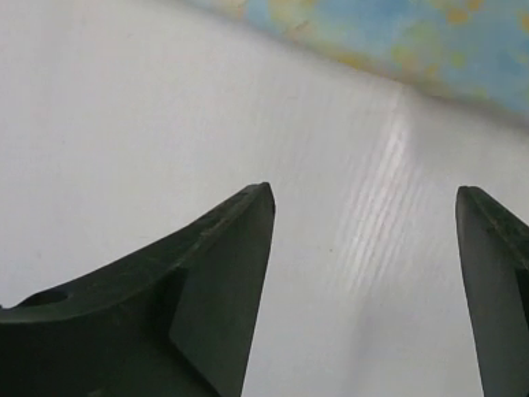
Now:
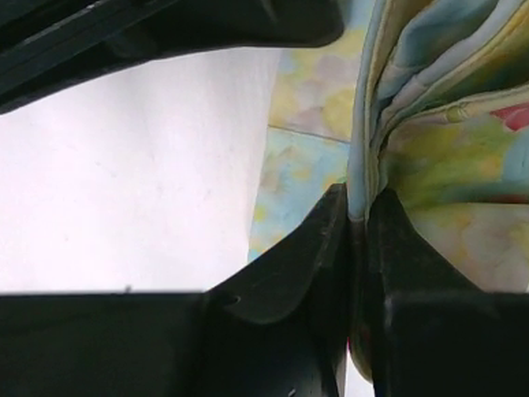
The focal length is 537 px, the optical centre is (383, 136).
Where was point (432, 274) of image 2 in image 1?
on the gripper
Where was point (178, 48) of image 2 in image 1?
moved
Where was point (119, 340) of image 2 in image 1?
on the gripper
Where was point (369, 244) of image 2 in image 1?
on the gripper
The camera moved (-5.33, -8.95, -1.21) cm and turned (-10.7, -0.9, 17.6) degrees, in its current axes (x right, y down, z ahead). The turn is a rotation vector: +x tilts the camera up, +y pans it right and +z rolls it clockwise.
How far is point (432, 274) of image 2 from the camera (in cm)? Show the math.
Match in image 1: it moves with the camera, so can't triangulate
Depth ≈ 8.5 cm
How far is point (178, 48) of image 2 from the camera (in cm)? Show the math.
Match in image 1: it moved, so can't triangulate
Depth ≈ 15.8 cm
